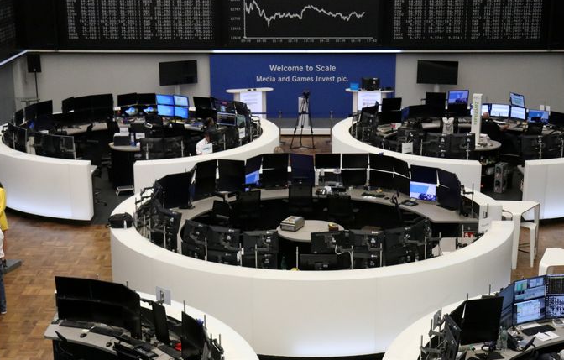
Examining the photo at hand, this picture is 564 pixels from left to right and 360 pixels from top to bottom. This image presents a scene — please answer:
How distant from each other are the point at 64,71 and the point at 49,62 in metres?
0.39

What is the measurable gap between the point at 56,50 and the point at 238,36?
405 cm

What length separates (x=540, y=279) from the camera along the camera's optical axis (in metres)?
8.74

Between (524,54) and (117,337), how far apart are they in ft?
46.7

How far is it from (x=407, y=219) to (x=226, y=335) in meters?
5.38

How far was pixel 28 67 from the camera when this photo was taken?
19977 mm

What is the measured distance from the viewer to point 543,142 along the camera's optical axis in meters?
15.2

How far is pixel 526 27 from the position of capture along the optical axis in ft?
64.3

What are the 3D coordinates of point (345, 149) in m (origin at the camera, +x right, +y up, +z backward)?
(1.09, 0.52, -15.46)

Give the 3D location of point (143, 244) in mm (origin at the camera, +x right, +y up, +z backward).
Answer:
(-1580, -739, -10214)

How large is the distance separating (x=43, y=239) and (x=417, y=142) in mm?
6390

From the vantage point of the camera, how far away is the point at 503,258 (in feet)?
33.7

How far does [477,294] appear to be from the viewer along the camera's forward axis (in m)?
9.99

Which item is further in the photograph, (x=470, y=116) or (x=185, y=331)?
(x=470, y=116)

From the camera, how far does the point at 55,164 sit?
14.0m

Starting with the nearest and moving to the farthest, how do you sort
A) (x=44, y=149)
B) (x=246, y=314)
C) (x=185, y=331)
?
(x=185, y=331)
(x=246, y=314)
(x=44, y=149)

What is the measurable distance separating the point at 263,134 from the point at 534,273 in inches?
232

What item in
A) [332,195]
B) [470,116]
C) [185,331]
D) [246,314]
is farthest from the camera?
[470,116]

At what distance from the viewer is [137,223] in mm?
11012

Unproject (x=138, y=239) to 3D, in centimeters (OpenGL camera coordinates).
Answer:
(-167, -69, -1038)

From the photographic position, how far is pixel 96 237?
13485 mm

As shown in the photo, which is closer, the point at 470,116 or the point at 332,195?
the point at 332,195

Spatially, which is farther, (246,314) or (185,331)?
(246,314)
